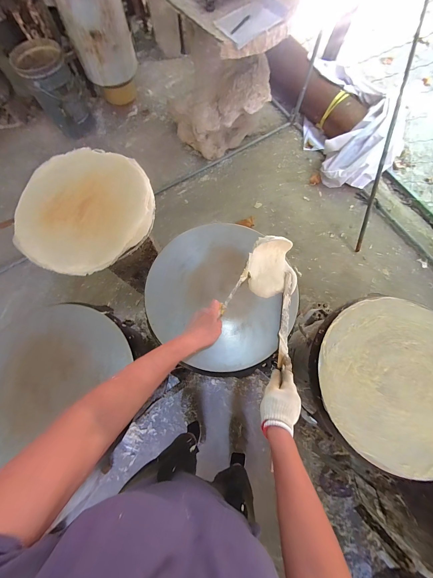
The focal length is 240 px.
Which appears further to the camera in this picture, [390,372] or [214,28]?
[214,28]

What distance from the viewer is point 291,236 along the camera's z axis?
1.603 metres

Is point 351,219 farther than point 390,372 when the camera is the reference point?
Yes

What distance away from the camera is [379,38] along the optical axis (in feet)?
5.180

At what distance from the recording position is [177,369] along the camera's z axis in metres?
0.862

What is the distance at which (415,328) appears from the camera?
611 mm

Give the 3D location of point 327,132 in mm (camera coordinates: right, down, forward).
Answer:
(804, -1129, 1753)

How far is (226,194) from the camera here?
1711 millimetres

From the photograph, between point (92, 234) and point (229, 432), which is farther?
point (229, 432)

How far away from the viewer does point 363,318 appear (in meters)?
0.613

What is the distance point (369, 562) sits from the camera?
1.105m

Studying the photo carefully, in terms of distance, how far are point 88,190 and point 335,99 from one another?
1854mm

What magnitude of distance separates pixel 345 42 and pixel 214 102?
1102 mm

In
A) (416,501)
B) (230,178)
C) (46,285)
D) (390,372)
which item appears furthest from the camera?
(230,178)

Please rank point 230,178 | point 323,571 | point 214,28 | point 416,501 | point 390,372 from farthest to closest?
1. point 230,178
2. point 214,28
3. point 416,501
4. point 390,372
5. point 323,571

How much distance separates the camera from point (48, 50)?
1624mm

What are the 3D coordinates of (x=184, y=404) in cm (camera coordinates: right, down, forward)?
(-16.6, 60.5, 127.8)

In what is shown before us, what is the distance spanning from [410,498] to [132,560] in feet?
2.667

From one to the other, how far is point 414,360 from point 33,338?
922 millimetres

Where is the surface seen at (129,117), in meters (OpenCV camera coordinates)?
(-0.741, -1.451, 2.060)

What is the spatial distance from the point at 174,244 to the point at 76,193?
34.1 cm

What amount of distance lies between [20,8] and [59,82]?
0.478 metres

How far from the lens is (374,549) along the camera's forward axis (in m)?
1.124
